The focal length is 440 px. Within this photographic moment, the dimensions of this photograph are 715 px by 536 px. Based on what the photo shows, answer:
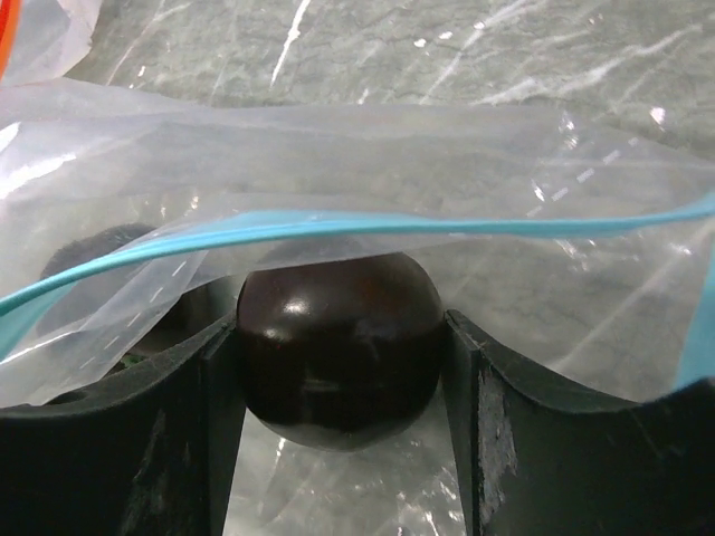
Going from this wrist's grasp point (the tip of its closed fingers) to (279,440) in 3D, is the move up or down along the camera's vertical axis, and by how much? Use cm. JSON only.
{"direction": "down", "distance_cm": 5.2}

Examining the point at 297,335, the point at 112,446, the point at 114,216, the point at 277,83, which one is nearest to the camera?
the point at 112,446

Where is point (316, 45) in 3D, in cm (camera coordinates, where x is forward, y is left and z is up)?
(20.4, 2.3, 10.3)

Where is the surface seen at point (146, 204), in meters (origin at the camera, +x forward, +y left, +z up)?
(0.226, 0.113, 0.031)

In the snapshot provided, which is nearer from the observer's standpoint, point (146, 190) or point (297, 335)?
point (297, 335)

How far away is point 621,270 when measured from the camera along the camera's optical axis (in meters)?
0.135

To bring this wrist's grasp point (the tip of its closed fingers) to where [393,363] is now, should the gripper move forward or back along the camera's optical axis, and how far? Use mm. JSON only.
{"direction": "back", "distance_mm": 31}

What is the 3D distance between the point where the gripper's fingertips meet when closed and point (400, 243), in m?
0.031

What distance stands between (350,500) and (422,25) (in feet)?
0.618

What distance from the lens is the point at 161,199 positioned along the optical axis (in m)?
0.222

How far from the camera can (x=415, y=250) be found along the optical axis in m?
0.164

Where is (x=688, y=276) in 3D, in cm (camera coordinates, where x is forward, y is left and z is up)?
(12.7, -9.5, -0.3)

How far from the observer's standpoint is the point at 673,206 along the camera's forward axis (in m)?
0.132

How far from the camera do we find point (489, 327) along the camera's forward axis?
0.148 meters

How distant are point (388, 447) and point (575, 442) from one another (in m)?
0.109

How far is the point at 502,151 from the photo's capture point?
0.158 metres

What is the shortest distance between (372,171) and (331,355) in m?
0.089

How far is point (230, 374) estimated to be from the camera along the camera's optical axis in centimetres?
11.8

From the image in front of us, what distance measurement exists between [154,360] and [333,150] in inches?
4.71

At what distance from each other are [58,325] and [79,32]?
19.3 cm

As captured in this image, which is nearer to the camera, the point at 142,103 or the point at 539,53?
the point at 539,53

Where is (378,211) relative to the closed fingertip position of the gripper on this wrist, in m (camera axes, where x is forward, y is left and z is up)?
(0.023, -0.008, 0.038)

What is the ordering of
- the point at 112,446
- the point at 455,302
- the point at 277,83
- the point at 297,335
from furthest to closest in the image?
the point at 277,83
the point at 455,302
the point at 297,335
the point at 112,446

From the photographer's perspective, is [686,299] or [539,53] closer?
[686,299]

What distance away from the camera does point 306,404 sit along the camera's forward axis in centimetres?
11.8

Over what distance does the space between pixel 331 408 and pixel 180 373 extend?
0.044 meters

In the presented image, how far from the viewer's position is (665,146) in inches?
5.37
